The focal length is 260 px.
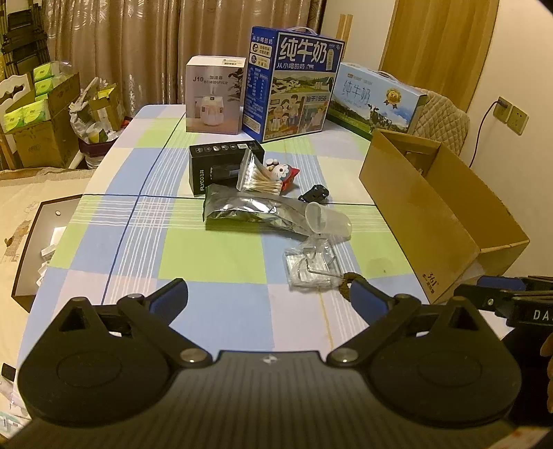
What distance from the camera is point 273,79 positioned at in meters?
0.502

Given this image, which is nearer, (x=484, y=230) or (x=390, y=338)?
(x=390, y=338)

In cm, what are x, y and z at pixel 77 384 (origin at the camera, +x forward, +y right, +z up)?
(3.8, -4.5, -3.9)

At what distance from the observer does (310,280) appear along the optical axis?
33.5cm

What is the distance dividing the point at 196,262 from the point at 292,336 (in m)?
0.163

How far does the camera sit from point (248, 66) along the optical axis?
1.729 feet

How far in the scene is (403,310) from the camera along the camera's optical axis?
0.261 feet

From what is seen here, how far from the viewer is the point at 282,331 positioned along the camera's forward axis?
0.290 meters

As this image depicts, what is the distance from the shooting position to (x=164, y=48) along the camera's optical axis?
1.212m

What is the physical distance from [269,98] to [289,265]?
0.375 meters

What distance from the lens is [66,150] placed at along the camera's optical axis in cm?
91.3

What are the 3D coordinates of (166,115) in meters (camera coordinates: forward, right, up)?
(0.675, -0.303, 0.305)

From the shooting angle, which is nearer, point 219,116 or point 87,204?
point 87,204

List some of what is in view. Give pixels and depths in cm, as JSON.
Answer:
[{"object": "plastic cup", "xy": [328, 219], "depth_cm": 40.0}, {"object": "white humidifier box", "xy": [214, 95], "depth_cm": 54.7}, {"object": "cotton-swab bag", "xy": [259, 180], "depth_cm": 43.2}, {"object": "silver foil bag", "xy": [247, 206], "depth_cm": 37.1}, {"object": "black box", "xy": [221, 162], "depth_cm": 42.1}]

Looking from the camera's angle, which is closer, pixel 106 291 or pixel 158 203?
pixel 106 291

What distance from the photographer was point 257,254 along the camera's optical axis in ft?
1.223

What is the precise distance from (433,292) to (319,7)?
1560 mm

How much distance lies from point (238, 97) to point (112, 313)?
1.888 ft
